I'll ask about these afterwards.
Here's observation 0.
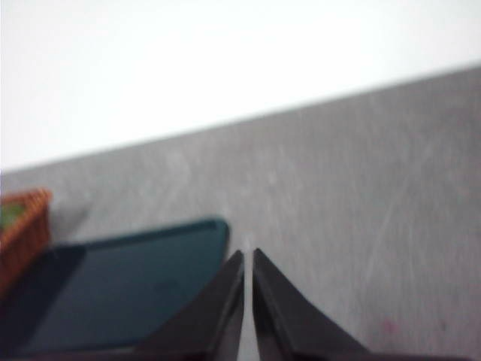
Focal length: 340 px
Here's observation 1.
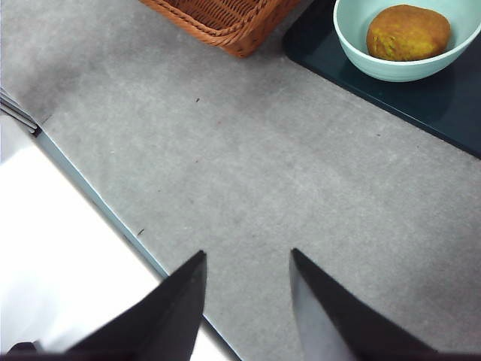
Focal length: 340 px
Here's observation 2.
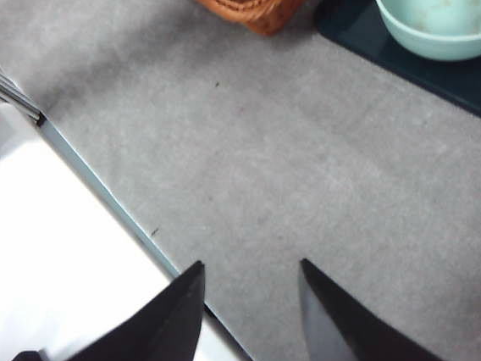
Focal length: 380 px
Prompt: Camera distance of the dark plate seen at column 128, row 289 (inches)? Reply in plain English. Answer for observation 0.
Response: Somewhere near 14.1 inches.

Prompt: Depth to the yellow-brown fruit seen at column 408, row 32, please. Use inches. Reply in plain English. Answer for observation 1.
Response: The camera is 11.5 inches from the yellow-brown fruit seen at column 408, row 32.

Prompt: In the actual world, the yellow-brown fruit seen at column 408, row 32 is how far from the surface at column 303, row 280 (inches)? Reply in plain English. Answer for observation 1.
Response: Estimated: 10.9 inches.

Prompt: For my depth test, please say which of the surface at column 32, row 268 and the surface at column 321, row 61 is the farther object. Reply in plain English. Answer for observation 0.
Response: The surface at column 321, row 61 is more distant.

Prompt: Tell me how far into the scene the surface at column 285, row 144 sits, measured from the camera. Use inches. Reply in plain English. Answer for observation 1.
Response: It's roughly 13.2 inches from the lens.

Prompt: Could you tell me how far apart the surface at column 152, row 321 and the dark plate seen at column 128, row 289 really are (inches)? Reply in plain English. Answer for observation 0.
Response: It comes to 2.5 inches.

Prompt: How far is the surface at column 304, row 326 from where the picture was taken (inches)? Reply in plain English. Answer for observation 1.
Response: Depth: 3.9 inches.

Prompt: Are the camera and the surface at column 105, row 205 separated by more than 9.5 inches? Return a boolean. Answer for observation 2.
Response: True

